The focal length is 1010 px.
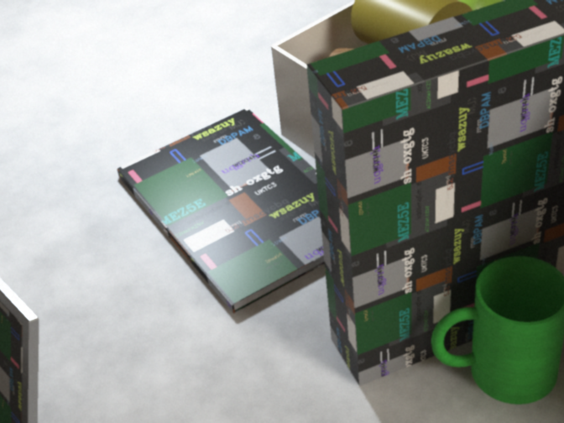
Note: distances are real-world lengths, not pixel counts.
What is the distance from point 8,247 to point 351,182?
0.471 meters

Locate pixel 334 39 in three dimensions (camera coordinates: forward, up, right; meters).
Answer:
(1.101, 0.189, 0.057)

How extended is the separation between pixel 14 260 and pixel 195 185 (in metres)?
0.202

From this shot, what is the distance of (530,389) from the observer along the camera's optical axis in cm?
83.2

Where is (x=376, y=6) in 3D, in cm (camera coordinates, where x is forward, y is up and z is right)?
(101.6, 20.7, 9.5)

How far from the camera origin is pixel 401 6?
99.5 cm

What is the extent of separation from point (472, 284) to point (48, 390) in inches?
15.21

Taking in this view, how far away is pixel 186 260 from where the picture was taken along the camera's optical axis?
3.288 feet

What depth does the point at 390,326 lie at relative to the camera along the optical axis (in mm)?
835

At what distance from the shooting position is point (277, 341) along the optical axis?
91.7 centimetres

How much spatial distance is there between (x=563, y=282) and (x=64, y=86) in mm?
689

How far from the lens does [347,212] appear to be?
2.397 feet

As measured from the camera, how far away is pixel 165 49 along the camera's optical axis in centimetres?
127.6

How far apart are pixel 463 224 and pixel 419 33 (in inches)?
6.33

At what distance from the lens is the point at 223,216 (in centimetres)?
102.4

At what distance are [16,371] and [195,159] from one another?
41.3 centimetres

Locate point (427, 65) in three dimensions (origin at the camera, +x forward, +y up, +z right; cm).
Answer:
(69.0, 10.0, 10.0)

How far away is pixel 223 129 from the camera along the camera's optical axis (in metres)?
1.127
